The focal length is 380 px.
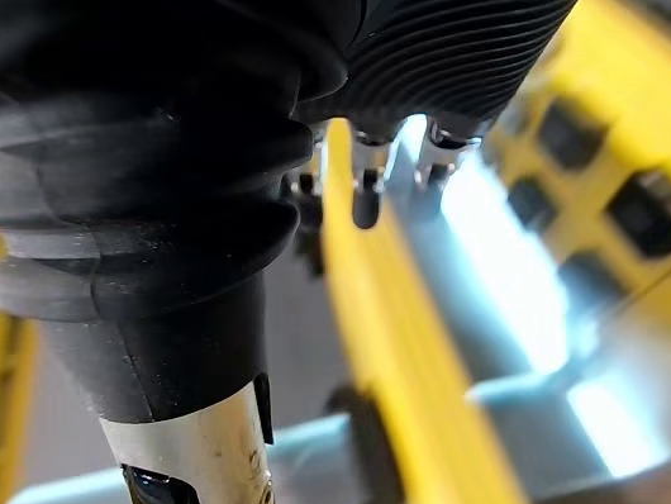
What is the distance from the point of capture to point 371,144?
15.0 cm

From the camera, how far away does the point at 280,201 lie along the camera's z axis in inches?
3.10

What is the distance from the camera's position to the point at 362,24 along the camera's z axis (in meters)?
0.072

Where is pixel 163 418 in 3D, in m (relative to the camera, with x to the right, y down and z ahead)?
(-0.035, 0.034, 0.076)

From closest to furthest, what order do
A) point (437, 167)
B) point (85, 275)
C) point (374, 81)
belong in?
point (85, 275)
point (374, 81)
point (437, 167)

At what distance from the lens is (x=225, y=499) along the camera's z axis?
8.8cm

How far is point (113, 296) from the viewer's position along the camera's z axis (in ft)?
0.204

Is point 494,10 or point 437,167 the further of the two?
point 437,167

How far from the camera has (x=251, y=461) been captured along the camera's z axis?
0.091 meters

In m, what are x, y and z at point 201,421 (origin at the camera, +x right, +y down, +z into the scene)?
(-0.029, 0.036, 0.079)

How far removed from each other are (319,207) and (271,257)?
0.114 metres

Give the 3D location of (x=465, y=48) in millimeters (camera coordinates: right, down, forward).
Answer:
(27, -43, 85)

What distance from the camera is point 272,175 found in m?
0.069

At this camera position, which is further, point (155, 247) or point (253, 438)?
point (253, 438)

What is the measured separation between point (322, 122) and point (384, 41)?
0.036 metres

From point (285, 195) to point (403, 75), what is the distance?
0.084 meters

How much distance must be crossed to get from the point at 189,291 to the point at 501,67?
8.7 centimetres

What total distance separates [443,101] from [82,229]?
0.287 feet

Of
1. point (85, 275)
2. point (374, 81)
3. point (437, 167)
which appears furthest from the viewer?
point (437, 167)

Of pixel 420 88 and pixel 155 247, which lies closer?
pixel 155 247

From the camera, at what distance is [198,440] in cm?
8.0

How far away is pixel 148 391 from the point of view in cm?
7.3
